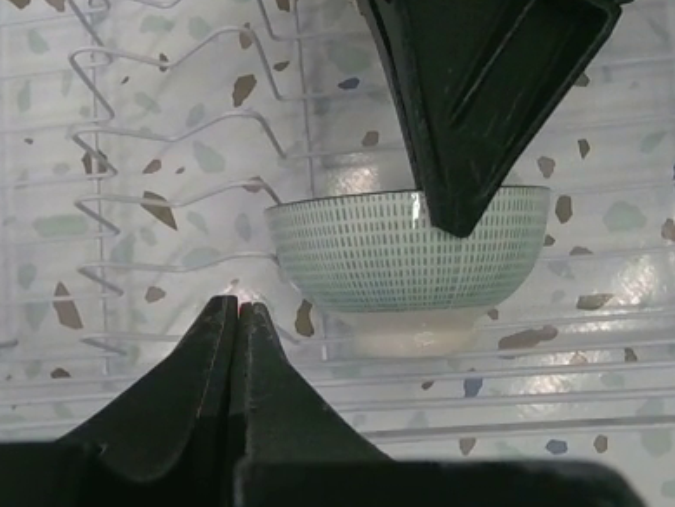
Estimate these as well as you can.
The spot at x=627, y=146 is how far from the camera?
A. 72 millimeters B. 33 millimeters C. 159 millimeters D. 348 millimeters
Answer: D
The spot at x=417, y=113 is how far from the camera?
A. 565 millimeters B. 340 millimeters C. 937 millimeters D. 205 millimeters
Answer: D
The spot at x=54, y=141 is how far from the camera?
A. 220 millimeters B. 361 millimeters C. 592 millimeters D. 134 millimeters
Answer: B
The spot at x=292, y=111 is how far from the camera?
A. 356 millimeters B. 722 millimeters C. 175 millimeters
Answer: A
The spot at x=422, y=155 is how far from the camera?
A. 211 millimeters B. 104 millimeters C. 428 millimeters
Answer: A
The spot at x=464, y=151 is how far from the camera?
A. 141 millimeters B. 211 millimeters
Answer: B
